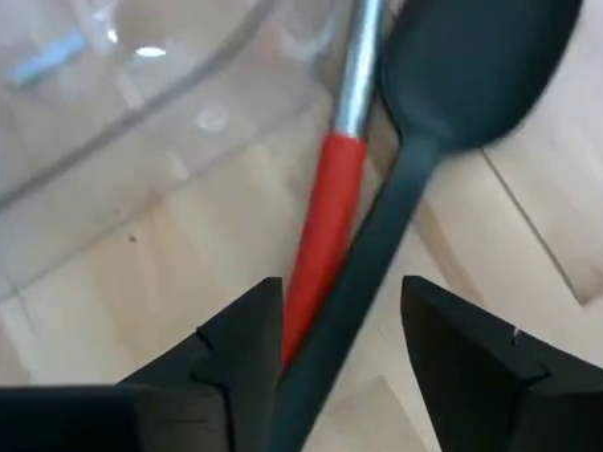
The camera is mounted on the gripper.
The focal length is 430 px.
From where this photo was taken, how far away is point (211, 265)? [m] Number only.
Answer:
0.188
How far into the scene is the black spoon at (472, 49), counting from the camera? [m] Number only.
Answer:
0.182
From this vantage point, how far off is the red handle at (325, 216)? [m] Number only.
Answer:
0.174
